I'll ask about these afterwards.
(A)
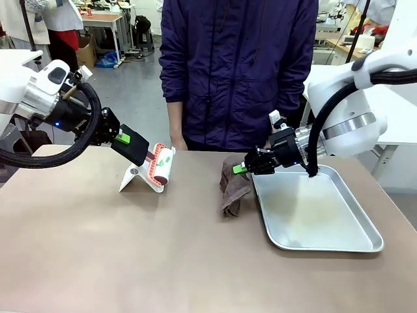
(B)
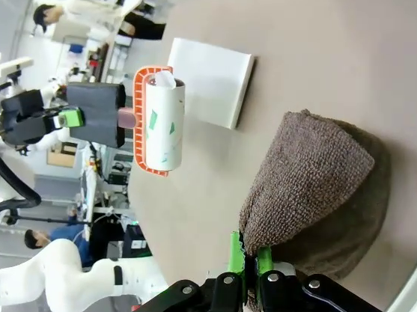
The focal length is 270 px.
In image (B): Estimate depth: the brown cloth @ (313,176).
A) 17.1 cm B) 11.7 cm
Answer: B
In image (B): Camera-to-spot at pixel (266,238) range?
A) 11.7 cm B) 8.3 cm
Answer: A
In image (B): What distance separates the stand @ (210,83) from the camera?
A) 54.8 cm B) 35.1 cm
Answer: B
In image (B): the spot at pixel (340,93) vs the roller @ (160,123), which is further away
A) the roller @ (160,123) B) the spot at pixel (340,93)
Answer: A
